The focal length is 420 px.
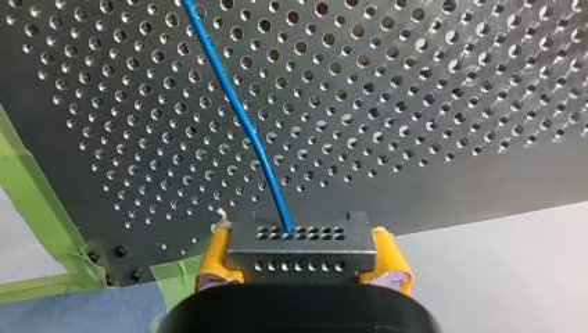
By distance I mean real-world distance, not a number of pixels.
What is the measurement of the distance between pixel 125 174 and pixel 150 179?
0.067 ft

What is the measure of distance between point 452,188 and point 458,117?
0.060 m

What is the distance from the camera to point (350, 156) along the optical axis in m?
0.331

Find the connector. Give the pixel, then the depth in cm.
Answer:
[301,250], 10.8 cm

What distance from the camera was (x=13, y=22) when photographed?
0.963ft

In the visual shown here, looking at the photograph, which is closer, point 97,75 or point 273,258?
point 273,258

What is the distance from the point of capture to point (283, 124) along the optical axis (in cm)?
32.3

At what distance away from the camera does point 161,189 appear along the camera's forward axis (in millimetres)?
356

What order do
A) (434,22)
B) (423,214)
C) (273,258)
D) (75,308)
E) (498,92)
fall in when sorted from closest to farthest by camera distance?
(273,258), (434,22), (498,92), (423,214), (75,308)

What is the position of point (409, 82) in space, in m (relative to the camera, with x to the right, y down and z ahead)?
(0.082, -0.068, 0.300)

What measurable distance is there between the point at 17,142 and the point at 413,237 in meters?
0.342

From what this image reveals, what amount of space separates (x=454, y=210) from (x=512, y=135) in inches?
2.97

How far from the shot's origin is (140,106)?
321mm

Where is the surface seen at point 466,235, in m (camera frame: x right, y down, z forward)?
(0.149, 0.050, 0.364)

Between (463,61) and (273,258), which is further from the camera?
(463,61)

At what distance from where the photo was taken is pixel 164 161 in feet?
1.123

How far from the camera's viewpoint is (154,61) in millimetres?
302

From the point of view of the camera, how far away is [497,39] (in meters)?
0.285

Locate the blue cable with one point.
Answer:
(243,118)
